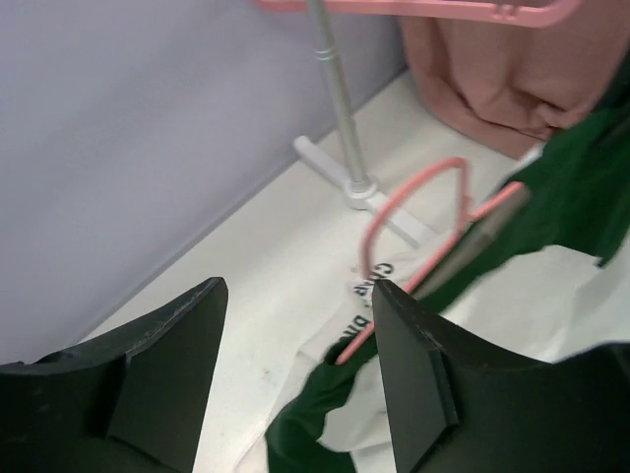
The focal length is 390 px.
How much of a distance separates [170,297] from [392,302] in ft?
1.989

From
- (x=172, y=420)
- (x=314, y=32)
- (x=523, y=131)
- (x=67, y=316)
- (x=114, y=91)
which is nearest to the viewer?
(x=172, y=420)

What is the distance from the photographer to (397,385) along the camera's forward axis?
0.107 metres

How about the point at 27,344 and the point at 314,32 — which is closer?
the point at 314,32

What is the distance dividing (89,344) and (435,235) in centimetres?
51.1

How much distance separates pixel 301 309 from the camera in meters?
0.567

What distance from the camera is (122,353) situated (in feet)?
0.256

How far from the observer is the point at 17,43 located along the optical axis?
1.384 feet

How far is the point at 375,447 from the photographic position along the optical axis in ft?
1.438

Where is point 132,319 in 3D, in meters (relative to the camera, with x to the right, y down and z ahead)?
(-0.307, 0.132, 0.658)

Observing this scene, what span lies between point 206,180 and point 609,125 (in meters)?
0.574

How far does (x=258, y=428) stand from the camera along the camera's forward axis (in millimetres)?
492

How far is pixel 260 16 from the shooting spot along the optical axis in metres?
0.573

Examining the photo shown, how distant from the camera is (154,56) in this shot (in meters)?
0.514

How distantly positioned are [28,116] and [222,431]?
0.465 m

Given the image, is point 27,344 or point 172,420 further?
point 27,344

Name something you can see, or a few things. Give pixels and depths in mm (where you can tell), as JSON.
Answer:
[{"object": "salmon-pink garment", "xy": [512, 69], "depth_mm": 601}, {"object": "pink hanger", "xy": [369, 241]}]

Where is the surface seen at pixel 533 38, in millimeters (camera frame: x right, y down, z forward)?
(323, -297, 554)
